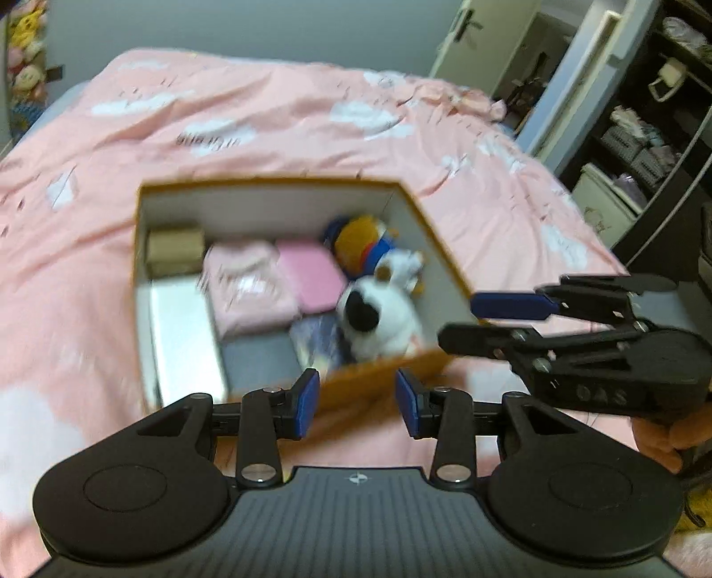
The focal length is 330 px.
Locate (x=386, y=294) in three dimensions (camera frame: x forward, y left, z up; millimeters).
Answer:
(325, -29, 1)

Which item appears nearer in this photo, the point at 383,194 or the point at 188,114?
the point at 383,194

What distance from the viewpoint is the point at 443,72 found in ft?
5.757

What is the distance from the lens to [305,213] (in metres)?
0.379

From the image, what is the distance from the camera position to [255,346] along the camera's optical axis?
0.975ft

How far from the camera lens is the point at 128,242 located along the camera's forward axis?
0.949ft

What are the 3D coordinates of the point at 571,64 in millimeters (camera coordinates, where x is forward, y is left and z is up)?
(2129, -2113, 2282)

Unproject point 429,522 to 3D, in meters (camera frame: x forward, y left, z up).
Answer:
(0.046, -0.012, -0.039)

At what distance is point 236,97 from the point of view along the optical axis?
52.6cm

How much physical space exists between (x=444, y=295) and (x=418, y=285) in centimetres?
3.8

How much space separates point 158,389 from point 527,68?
5.509 meters

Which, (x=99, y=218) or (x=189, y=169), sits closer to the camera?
(x=99, y=218)

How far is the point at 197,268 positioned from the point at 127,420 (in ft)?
0.554

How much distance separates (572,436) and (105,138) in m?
0.616

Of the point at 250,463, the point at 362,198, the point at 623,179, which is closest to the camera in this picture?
the point at 250,463

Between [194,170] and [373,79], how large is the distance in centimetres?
89.1

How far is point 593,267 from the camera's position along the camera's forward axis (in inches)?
20.39

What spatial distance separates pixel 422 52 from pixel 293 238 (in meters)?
2.047

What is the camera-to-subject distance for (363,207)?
408 millimetres

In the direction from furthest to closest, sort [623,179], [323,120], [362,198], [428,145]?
[623,179] → [428,145] → [323,120] → [362,198]

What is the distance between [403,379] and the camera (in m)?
0.122

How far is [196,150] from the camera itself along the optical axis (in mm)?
476

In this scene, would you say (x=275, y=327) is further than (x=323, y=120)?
No
